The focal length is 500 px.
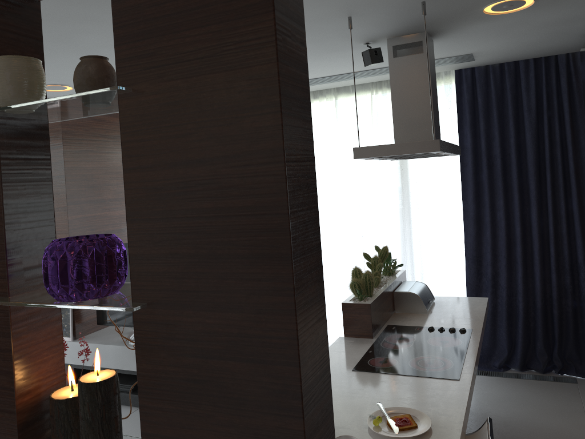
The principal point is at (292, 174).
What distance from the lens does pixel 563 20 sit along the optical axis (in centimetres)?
303

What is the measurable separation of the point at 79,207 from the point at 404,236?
2884mm

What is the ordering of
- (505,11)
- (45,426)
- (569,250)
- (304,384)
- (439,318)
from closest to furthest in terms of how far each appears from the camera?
(304,384) → (45,426) → (505,11) → (439,318) → (569,250)

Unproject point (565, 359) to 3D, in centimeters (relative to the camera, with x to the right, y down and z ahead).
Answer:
(221, 150, 408)

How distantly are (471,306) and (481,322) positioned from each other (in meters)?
0.38

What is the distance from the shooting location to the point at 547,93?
4.04 m

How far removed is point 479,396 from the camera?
12.3ft

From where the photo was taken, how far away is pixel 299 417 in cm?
66

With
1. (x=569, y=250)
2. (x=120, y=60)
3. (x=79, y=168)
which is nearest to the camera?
(x=120, y=60)

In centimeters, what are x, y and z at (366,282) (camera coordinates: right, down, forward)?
(45, 65, 306)

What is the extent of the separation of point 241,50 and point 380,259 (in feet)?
9.63

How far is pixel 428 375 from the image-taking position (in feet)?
7.67

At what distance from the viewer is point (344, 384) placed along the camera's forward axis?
2312 mm

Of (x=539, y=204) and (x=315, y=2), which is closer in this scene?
(x=315, y=2)

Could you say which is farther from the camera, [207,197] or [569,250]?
[569,250]

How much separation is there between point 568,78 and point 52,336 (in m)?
4.21

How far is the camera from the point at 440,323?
3122 mm

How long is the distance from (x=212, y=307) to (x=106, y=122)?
4417mm

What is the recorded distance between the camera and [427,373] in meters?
2.36

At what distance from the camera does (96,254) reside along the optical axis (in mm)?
808

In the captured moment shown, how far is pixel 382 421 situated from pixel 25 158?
163 cm

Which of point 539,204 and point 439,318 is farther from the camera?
point 539,204

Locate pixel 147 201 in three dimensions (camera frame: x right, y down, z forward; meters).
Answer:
(-0.22, 0.04, 0.76)
